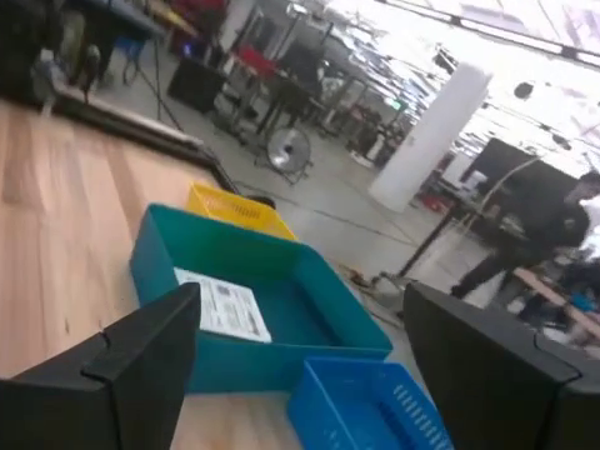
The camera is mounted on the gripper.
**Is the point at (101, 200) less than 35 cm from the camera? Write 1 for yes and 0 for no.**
0

